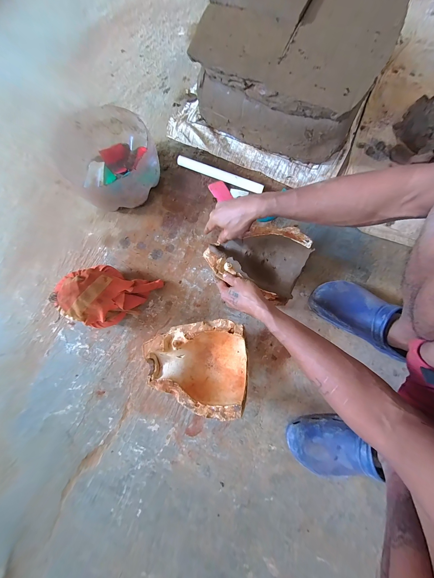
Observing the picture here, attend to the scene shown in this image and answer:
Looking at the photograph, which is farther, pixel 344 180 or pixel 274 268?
pixel 274 268

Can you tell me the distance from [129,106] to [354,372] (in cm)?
93.8

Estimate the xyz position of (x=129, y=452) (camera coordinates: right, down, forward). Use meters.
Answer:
(-0.202, 0.378, 0.478)

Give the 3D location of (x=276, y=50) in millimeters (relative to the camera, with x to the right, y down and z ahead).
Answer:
(130, -527, 454)

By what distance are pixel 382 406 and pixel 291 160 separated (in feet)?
2.055

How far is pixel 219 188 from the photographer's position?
1.953 ft

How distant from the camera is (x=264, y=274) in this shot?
49.1 centimetres

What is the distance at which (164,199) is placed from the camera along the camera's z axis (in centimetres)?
60.0

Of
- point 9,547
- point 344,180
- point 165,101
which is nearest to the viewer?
point 344,180

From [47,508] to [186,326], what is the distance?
0.501m

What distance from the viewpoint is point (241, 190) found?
591mm

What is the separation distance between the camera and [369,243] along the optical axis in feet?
1.801

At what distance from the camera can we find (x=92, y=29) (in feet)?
2.355

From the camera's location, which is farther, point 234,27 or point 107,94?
point 107,94

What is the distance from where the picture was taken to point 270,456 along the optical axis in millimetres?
462

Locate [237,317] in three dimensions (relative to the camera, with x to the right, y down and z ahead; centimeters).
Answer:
(5.2, 7.3, 52.9)

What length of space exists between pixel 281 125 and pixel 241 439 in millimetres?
751

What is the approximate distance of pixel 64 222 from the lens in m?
0.598

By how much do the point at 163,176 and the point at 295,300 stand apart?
0.520 metres

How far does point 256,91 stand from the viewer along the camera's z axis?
18.52 inches

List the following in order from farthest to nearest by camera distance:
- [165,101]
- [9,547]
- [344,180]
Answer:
[165,101] > [9,547] > [344,180]

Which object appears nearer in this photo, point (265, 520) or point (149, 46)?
point (265, 520)

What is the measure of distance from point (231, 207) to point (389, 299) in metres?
0.452
